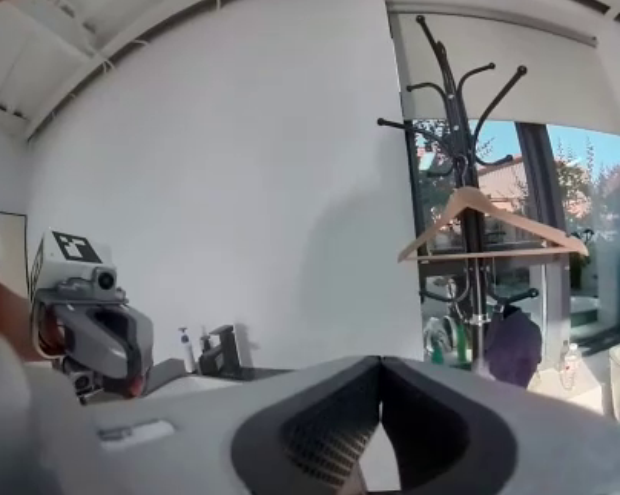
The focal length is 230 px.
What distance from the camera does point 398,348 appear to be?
2.327 ft

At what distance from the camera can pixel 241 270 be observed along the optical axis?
0.877 metres

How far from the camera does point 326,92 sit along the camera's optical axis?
80.5 centimetres

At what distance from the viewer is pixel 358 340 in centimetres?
74.9

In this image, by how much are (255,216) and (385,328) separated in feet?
1.979

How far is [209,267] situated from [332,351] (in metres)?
0.557

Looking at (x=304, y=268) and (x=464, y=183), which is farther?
(x=304, y=268)

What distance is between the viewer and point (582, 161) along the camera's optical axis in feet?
2.060

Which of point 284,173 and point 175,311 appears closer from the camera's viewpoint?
point 284,173

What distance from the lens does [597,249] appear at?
0.651 metres

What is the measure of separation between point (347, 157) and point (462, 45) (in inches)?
37.11

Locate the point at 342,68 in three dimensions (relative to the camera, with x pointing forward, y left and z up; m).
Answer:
(0.790, -0.090, 0.722)

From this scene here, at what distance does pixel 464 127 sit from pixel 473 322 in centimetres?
46.8

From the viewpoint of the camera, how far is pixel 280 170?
84.3 cm

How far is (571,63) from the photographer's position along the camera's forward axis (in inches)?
21.81

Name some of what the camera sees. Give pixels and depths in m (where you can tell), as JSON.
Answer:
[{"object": "hanger", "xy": [490, 230]}, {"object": "rack", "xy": [461, 178], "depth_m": 0.432}]

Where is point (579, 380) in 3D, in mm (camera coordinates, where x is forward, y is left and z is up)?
(500, -1139, -655)
